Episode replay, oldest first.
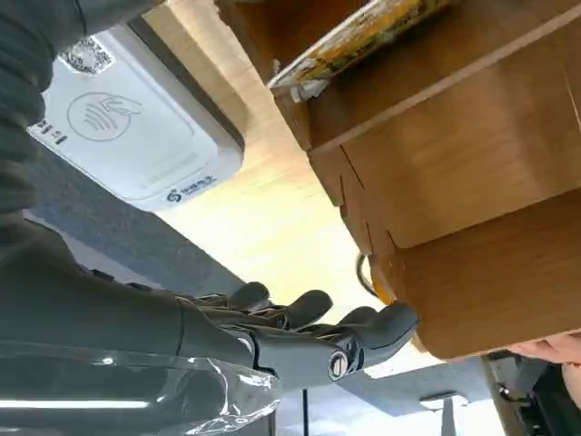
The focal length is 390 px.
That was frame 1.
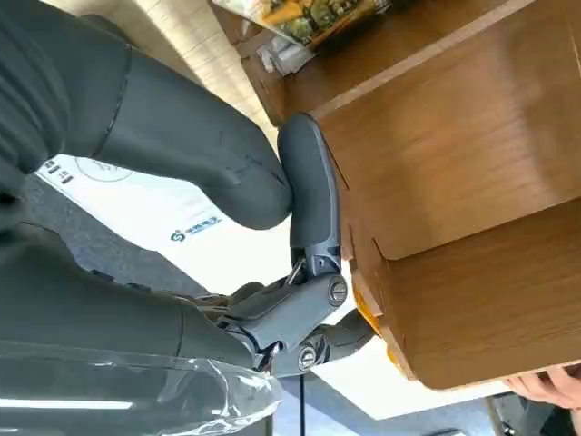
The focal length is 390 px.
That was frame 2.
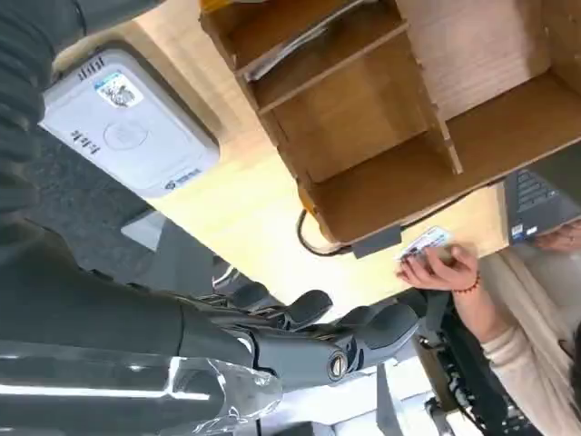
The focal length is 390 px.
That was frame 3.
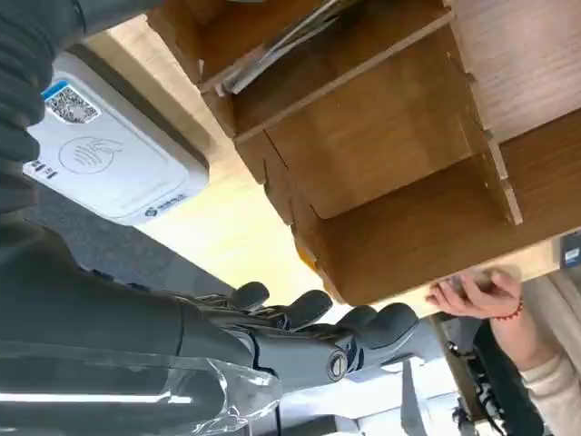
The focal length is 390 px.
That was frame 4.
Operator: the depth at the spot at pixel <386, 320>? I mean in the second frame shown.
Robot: 0.150 metres
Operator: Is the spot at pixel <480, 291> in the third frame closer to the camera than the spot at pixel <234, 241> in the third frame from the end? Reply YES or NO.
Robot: NO
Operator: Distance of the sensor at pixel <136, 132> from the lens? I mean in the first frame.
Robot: 0.208 metres
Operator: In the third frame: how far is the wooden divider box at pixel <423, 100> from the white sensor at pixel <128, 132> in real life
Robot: 0.214 metres
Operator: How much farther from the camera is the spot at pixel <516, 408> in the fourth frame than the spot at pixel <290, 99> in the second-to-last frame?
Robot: 0.707 metres
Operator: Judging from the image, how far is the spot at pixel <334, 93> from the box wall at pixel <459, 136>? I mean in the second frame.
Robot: 0.070 metres
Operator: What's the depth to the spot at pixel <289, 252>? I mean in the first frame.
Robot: 0.343 metres
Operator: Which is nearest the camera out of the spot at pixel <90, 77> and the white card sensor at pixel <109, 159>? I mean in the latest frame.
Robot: The spot at pixel <90, 77>
